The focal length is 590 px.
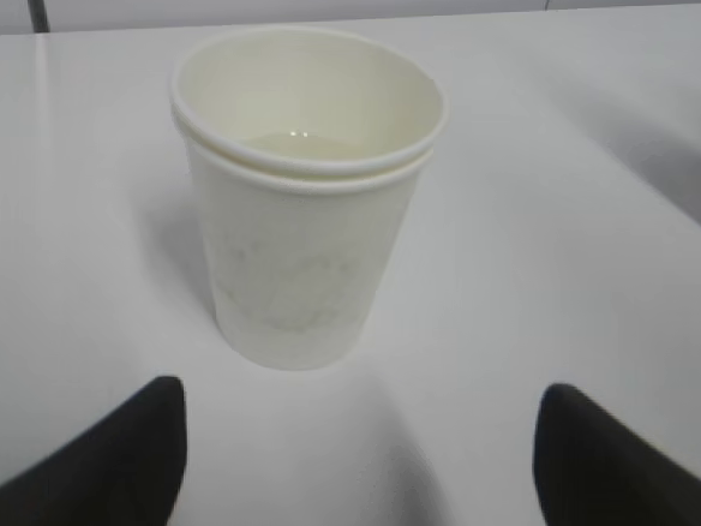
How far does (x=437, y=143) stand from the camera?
0.994 feet

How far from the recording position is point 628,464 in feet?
0.274

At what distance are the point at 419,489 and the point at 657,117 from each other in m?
0.304

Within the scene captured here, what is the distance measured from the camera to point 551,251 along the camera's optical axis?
24.8 centimetres

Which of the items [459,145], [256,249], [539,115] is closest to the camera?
[256,249]

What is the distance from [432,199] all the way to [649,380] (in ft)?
0.371

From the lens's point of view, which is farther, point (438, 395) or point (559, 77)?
point (559, 77)

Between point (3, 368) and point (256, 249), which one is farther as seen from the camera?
point (3, 368)

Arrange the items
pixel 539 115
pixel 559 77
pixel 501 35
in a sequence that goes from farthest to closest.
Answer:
pixel 501 35 > pixel 559 77 > pixel 539 115

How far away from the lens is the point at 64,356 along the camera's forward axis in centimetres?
17.8

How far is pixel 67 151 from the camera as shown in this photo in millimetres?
254

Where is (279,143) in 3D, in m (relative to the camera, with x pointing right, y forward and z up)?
(-0.023, 0.193, 0.039)

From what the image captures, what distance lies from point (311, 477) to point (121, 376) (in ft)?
0.207

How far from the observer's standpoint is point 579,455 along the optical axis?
0.096m

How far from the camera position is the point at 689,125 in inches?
14.19

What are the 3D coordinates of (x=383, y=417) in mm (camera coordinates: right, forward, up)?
(10, 177, -46)

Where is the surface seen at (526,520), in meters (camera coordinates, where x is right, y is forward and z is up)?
(0.047, 0.159, -0.068)

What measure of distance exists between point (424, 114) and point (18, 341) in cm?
13.7

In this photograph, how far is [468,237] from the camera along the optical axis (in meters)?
0.248

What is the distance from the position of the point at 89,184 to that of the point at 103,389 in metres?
0.102

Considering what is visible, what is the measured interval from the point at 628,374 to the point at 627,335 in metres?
0.019

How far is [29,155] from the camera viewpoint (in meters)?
0.249

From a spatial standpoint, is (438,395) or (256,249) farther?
(438,395)
